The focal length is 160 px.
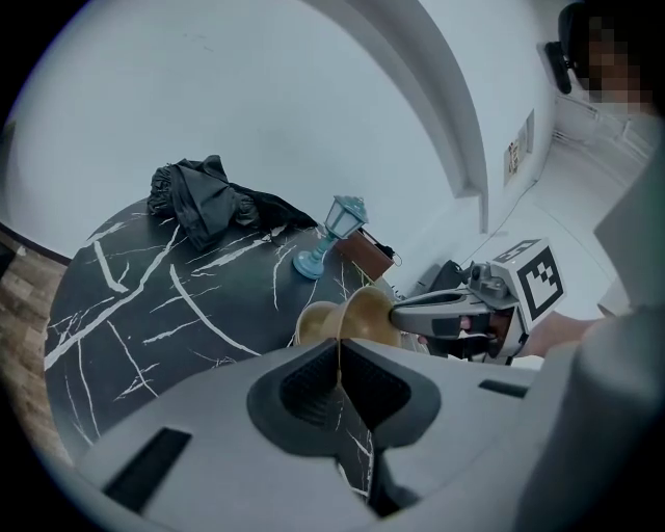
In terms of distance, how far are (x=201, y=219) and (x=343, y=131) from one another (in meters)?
0.502

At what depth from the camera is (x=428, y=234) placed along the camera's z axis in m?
0.991

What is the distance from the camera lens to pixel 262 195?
0.327 meters

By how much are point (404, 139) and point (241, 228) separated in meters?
0.673

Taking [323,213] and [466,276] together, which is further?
[466,276]

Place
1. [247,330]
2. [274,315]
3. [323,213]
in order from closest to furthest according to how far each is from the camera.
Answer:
[247,330] → [274,315] → [323,213]

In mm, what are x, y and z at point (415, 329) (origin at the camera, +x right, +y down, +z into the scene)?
(88, 73, 152)

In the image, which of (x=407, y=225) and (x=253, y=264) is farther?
(x=407, y=225)

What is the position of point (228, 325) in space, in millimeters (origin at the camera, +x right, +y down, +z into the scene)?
(-127, 75, 158)

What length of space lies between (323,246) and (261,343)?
212 mm

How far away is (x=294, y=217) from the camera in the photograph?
0.426 m

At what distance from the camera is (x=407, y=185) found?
0.677 metres

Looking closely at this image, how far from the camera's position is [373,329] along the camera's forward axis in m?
0.172

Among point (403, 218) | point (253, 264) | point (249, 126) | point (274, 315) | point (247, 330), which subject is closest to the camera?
point (247, 330)

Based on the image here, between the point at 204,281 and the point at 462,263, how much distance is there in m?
1.772

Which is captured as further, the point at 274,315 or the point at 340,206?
the point at 340,206

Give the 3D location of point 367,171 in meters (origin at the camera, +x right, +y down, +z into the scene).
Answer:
(0.130, -0.364, 0.567)

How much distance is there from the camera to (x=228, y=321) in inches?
6.35

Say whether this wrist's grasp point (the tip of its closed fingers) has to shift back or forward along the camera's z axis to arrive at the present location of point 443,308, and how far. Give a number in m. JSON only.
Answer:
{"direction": "forward", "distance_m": 0.035}

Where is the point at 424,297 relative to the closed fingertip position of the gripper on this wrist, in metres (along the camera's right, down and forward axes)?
(0.109, -0.008, 0.076)

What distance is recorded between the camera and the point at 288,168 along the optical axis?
0.464 m

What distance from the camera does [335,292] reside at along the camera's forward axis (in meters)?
0.351

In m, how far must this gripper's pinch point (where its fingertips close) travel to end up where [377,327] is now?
0.079

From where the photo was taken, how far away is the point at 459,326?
0.420ft

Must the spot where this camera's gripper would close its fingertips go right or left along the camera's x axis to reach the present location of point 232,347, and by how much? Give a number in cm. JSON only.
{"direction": "left", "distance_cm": 12.2}

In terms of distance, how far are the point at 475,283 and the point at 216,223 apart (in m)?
0.369

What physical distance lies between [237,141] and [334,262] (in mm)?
467
